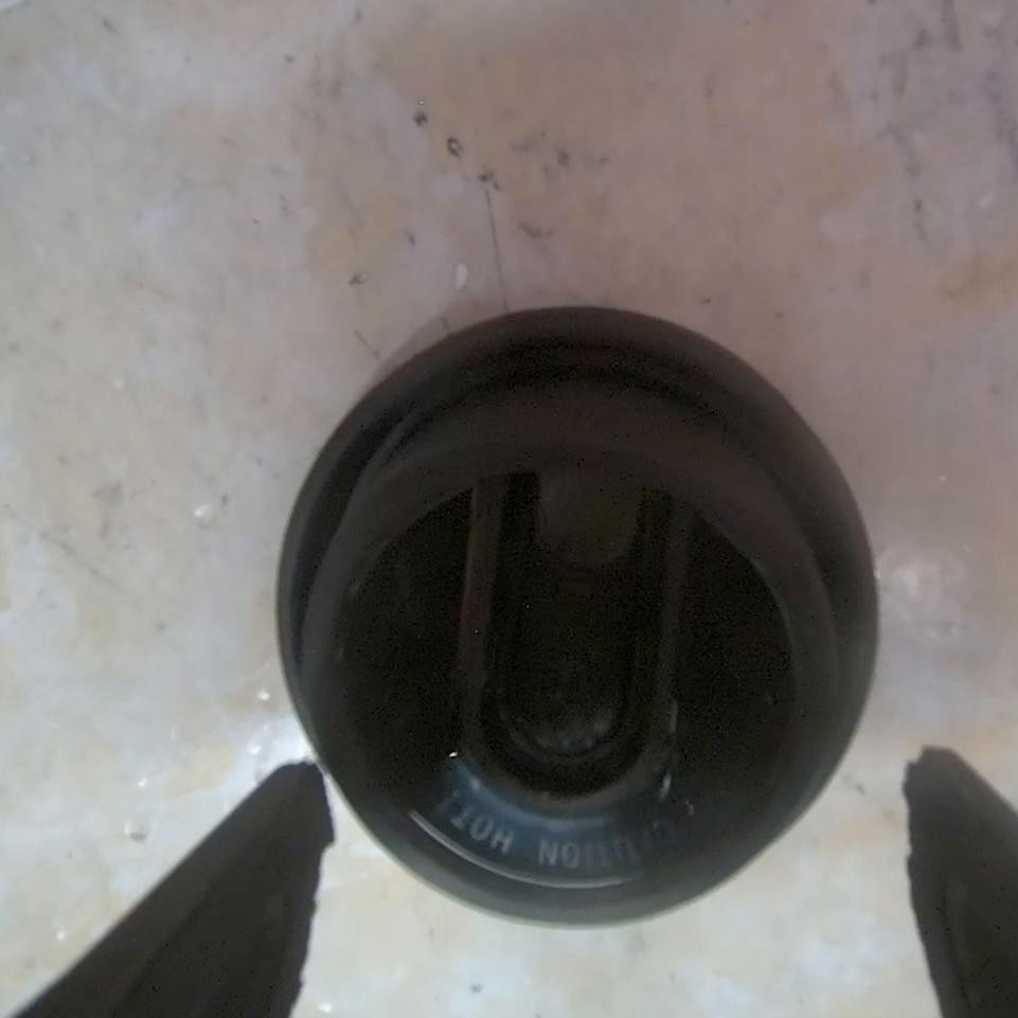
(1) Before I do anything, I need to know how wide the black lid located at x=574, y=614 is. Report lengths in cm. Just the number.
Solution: 8.3
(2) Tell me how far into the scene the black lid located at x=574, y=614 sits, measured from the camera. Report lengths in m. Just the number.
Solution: 0.108
